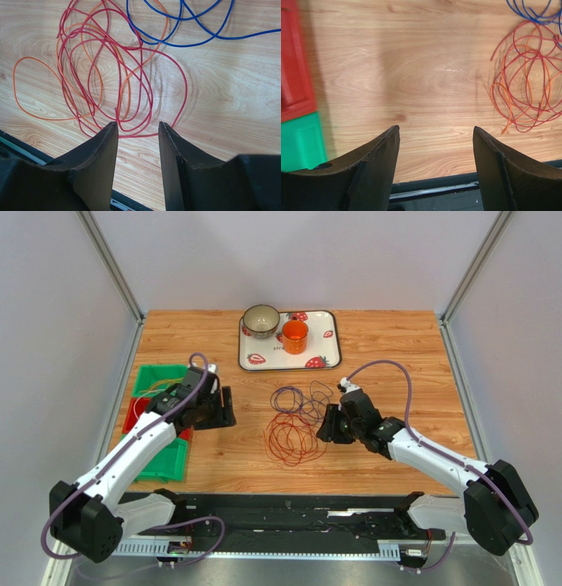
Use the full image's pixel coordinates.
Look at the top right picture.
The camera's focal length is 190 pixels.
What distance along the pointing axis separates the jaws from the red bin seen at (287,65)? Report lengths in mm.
Still 68mm.
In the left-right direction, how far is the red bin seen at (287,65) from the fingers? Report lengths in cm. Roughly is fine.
For the red bin seen at (287,65): 15cm left.
